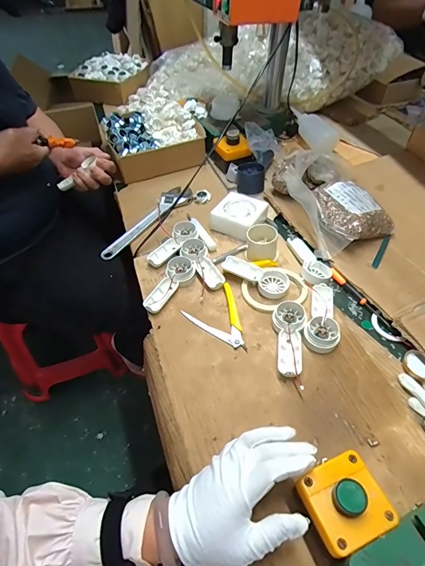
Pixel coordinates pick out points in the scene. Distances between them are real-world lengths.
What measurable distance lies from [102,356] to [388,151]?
1004mm

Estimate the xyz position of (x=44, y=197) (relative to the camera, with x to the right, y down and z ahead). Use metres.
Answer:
(-0.357, -0.182, 0.735)

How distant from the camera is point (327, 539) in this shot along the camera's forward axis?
12.03 inches

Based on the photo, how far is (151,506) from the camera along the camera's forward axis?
1.147 feet

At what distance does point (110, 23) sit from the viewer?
1.328 m

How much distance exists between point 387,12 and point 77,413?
68.86 inches

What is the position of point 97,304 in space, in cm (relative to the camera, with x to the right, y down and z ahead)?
(-25.0, 4.6, 75.3)

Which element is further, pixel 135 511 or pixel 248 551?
pixel 135 511

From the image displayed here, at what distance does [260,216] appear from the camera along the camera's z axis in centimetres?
63.4

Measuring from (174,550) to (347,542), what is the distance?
0.522 feet

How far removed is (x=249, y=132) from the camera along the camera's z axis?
0.735m

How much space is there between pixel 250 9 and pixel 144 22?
29.24 inches

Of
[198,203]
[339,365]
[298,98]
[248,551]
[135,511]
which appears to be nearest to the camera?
[248,551]

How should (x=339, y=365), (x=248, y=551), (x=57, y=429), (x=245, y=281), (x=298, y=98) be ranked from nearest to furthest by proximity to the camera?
(x=248, y=551) → (x=339, y=365) → (x=245, y=281) → (x=298, y=98) → (x=57, y=429)

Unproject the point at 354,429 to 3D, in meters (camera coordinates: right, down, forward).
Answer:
(0.169, 0.174, 0.411)

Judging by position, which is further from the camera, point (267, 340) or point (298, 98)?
point (298, 98)

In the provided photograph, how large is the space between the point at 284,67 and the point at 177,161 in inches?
12.90

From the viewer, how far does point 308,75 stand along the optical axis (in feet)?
2.863

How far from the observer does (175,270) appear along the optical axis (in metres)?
0.575

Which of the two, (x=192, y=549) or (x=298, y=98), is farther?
(x=298, y=98)

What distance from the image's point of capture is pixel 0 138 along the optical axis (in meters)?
0.591

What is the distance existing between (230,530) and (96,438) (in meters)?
0.912

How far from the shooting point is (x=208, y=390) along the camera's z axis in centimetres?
45.1
